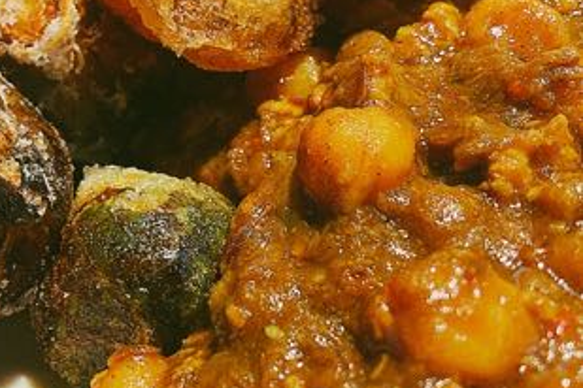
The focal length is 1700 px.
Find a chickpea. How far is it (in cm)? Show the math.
Pixel: (457, 317)
Edge pixels: (387, 285), (525, 349)
Size in the image = √((525 - 387)² + (349 - 285)²) = 152 px
True size ≈ 1.4 cm
Distance from the camera = focal length · true size / size in the image = 1700 · 1.4 / 152 = 15.7 cm
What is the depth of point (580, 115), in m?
0.17
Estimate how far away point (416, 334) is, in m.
0.15
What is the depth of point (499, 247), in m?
0.16
